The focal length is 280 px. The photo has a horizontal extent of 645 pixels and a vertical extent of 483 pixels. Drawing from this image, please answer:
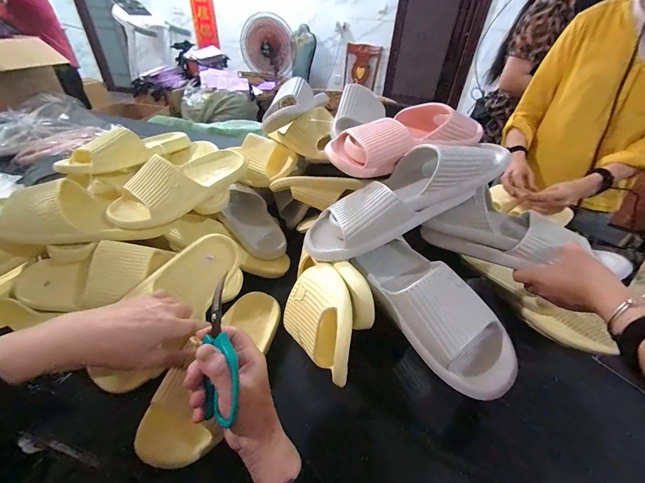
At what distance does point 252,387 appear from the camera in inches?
11.06

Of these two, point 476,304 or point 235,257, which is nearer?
point 476,304

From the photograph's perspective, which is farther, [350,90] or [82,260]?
[350,90]

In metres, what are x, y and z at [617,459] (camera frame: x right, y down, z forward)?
(0.404, 0.299, 0.388)

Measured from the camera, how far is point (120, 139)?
523 mm

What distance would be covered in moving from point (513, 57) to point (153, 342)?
170.8cm

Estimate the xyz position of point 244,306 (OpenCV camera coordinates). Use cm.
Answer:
(-12.9, 10.8, 47.2)

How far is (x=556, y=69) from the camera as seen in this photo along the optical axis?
844 mm

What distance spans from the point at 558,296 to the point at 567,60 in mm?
847

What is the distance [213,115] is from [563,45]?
2.451 metres

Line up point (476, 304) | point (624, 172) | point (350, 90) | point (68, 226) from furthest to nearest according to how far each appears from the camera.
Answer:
point (624, 172)
point (350, 90)
point (68, 226)
point (476, 304)

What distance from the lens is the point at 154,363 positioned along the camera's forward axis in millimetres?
315

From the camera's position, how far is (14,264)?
478 millimetres

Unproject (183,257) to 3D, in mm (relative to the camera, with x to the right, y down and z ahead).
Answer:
(-214, 25, 434)

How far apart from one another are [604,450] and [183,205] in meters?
0.743

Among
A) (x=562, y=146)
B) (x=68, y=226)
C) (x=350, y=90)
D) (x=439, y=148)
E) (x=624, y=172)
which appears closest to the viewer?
(x=439, y=148)

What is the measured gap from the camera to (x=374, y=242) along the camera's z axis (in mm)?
408

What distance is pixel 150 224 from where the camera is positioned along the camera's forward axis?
47.0cm

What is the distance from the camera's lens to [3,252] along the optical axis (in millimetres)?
458

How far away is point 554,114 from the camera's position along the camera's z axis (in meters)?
0.849

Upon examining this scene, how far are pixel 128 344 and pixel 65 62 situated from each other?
8.385 ft

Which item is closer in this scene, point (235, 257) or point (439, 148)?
point (439, 148)

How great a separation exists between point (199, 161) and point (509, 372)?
1.956 feet
